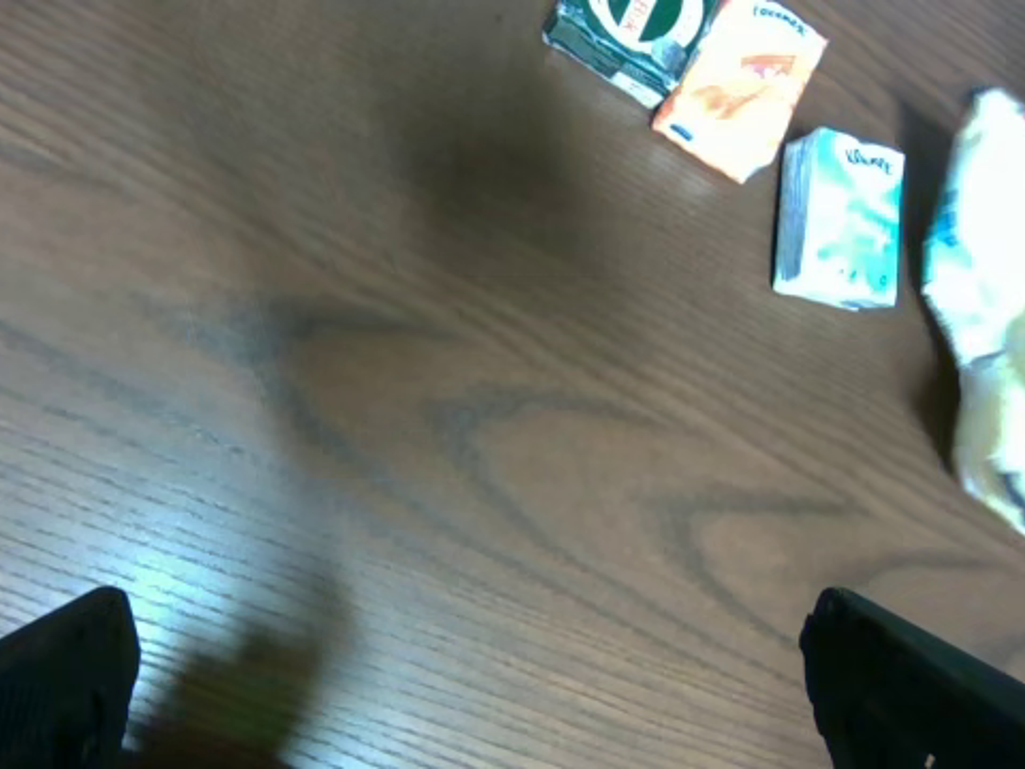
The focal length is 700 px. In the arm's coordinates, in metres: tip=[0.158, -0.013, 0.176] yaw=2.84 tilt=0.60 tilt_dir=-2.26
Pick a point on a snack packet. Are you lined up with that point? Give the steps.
Snack packet: pixel (727, 110)
Going straight down, the gripper lands at: (344, 513)
Error right in the picture ≈ 0.158 m
Error up in the picture ≈ 0.174 m
Picture right, in the arm's axes = (cos(yaw), sin(yaw)) = (cos(2.84), sin(2.84)) = (-0.955, 0.297)
Picture up, in the arm's axes = (-sin(yaw), cos(yaw)) = (-0.297, -0.955)
Move = error right * picture right + error up * picture up = 0.158 * (-0.955, 0.297) + 0.174 * (-0.297, -0.955) = (-0.203, -0.119) m
Target = tip + move = (0.158, -0.013) + (-0.203, -0.119) = (-0.045, -0.132) m
Length of the move = sqrt((-0.203)^2 + (-0.119)^2) = 0.235 m
Lined up (within 0.02 m)? 0.235 >= 0.02, so no
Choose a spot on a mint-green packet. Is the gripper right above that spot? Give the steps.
Mint-green packet: pixel (633, 39)
Going straight down, the gripper lands at: (344, 513)
Error right in the picture ≈ 0.113 m
Error up in the picture ≈ 0.198 m
Picture right, in the arm's axes = (cos(yaw), sin(yaw)) = (cos(2.84), sin(2.84)) = (-0.955, 0.297)
Picture up, in the arm's axes = (-sin(yaw), cos(yaw)) = (-0.297, -0.955)
Move = error right * picture right + error up * picture up = 0.113 * (-0.955, 0.297) + 0.198 * (-0.297, -0.955) = (-0.167, -0.156) m
Target = tip + move = (0.158, -0.013) + (-0.167, -0.156) = (-0.009, -0.169) m
Length of the move = sqrt((-0.167)^2 + (-0.156)^2) = 0.229 m
Lined up (within 0.02 m)? 0.229 >= 0.02, so no
